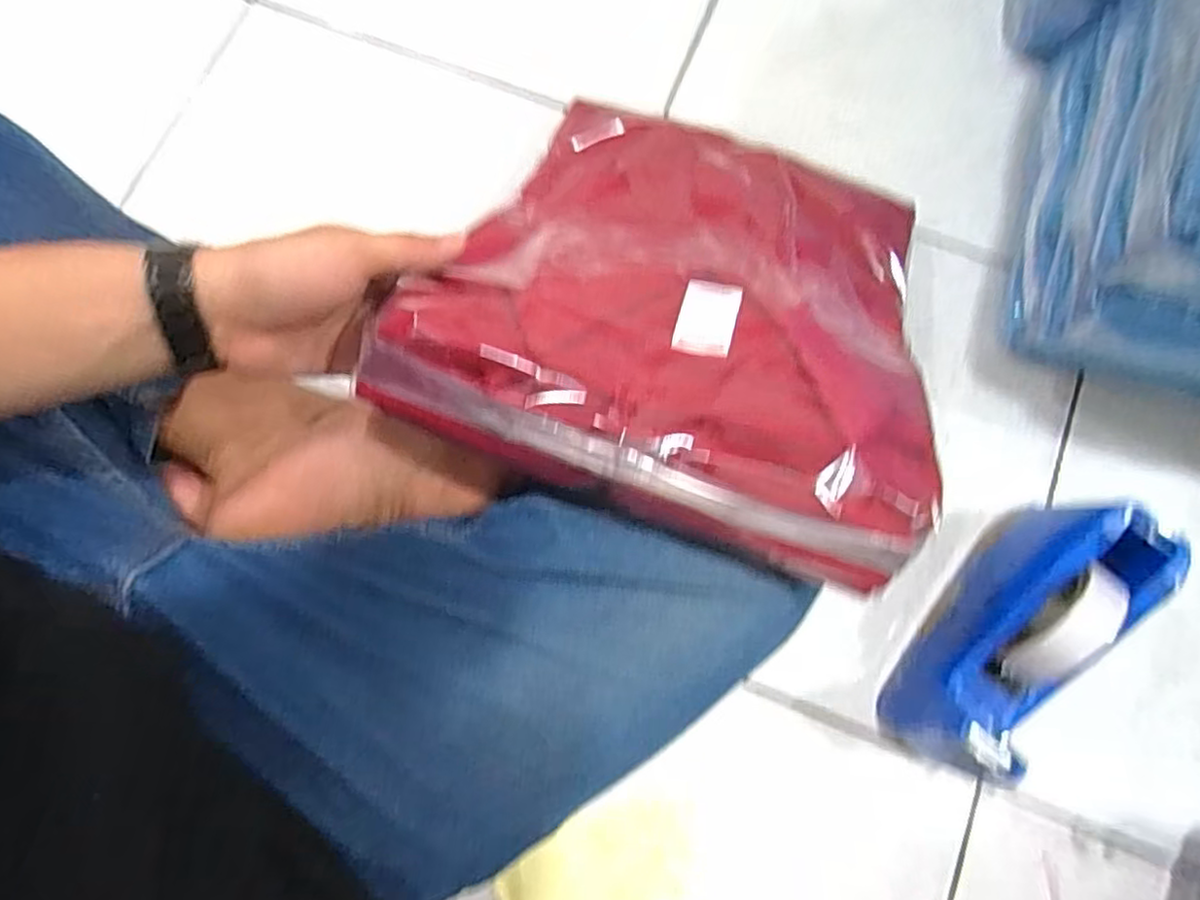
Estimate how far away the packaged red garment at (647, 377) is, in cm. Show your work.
Edge pixels: (391, 293), (940, 505)
True size: about 37.6 cm
Size in the image = sqrt((940 - 391)^2 + (505 - 293)^2) = 589 px
Focal length: about 650 px
Distance = focal length * true size / size in the image = 650 * 37.6 / 589 = 41.5 cm
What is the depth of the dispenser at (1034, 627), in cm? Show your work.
Edge pixels: (1131, 501), (922, 756)
True size: about 21.8 cm
Size in the image = sqrt((1131 - 922)^2 + (756 - 501)^2) = 330 px
Distance = focal length * true size / size in the image = 650 * 21.8 / 330 = 42.9 cm
